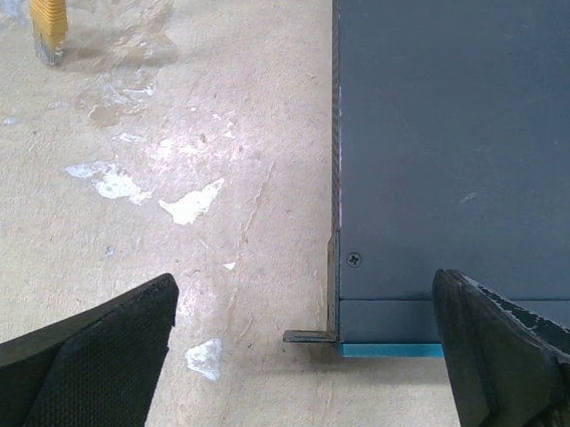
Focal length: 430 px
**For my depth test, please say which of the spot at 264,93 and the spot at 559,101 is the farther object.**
The spot at 264,93 is the more distant one.

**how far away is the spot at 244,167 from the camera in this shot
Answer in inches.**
That's 8.4 inches.

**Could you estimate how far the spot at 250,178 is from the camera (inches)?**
Roughly 8.3 inches.

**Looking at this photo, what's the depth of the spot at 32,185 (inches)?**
Estimated at 8.4 inches.

